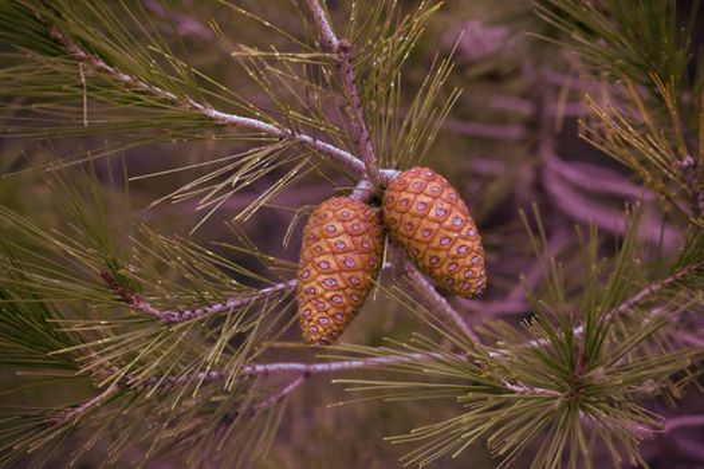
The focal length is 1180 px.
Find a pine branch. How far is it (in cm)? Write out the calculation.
Pixel: (203, 107)
Edges: (50, 32), (364, 169)
Apparent span = √((364 - 50)² + (169 - 32)²) = 343 px
Actual span ≈ 17.5 cm
Distance from the camera = focal length · actual span / apparent span = 1180 · 17.5 / 343 = 60.2 cm
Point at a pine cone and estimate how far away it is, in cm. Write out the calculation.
Pixel: (337, 265)
Edges: (317, 343), (354, 200)
Apparent span = √((354 - 317)² + (343 - 200)²) = 148 px
Actual span ≈ 7.5 cm
Distance from the camera = focal length · actual span / apparent span = 1180 · 7.5 / 148 = 59.8 cm
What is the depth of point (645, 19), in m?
0.68
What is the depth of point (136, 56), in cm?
58.5
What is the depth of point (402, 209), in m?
0.59
